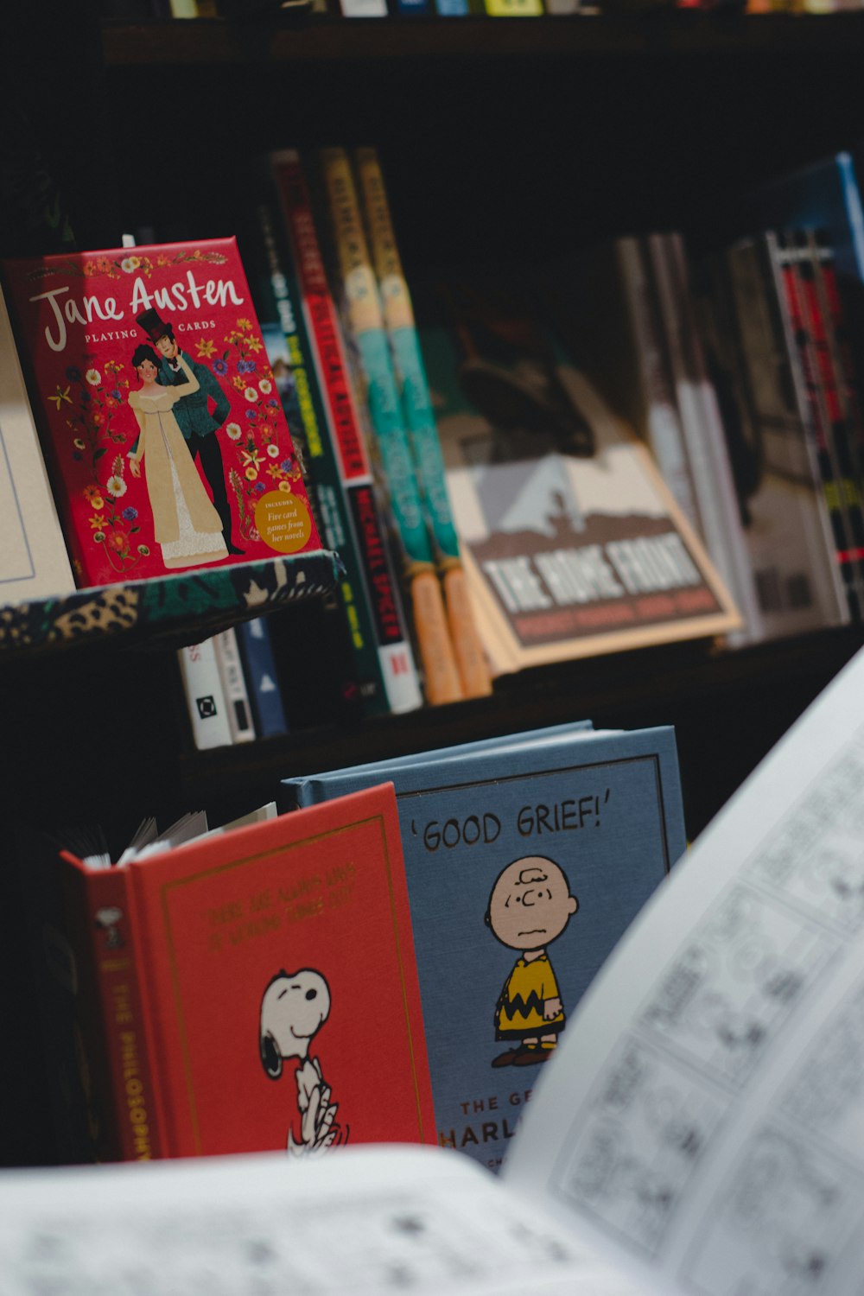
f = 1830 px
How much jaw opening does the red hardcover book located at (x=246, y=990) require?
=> 11.2 cm
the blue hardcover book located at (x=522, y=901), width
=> 12.9 cm
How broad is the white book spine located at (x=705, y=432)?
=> 1.8 cm
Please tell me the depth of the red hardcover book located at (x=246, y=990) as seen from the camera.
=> 54.6 cm
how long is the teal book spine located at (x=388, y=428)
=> 22.4 cm
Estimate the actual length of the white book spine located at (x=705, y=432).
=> 18.5 cm
